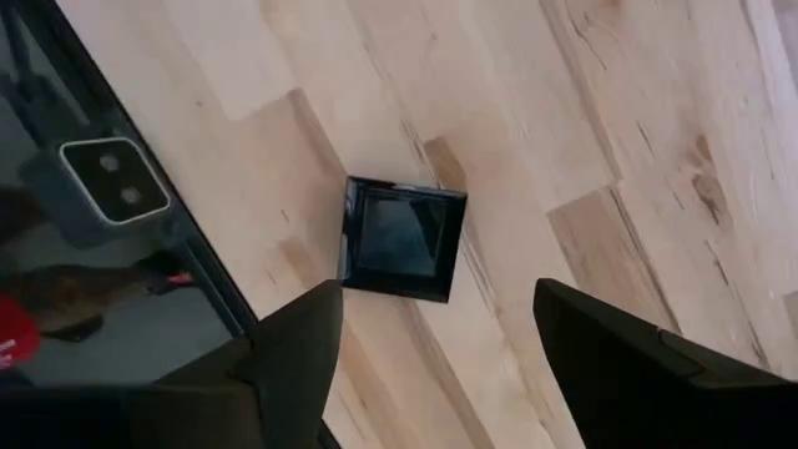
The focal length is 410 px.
Question: how far ahead along the gripper direction is the square glossy black mini plate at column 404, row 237
Answer: About 10.7 cm

Question: Which way is the square glossy black mini plate from the fingertips, left or right, and how far?
Answer: 1.2 cm to the left

